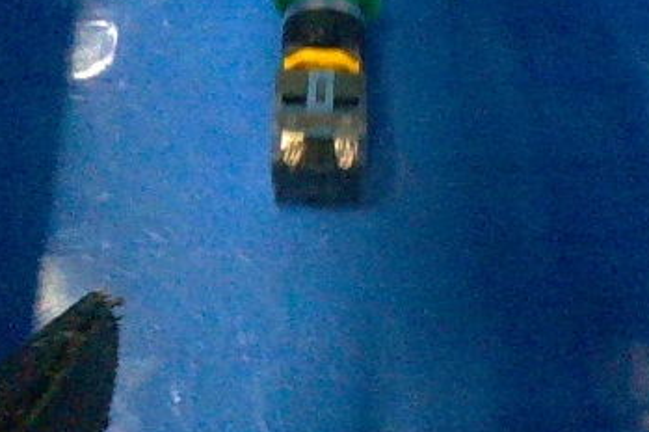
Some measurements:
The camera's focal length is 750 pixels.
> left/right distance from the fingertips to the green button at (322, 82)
Roughly 0.025 m left.
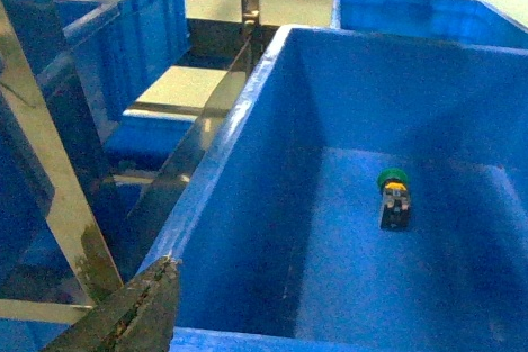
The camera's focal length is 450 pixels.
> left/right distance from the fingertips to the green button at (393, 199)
Roughly 0.063 m right.
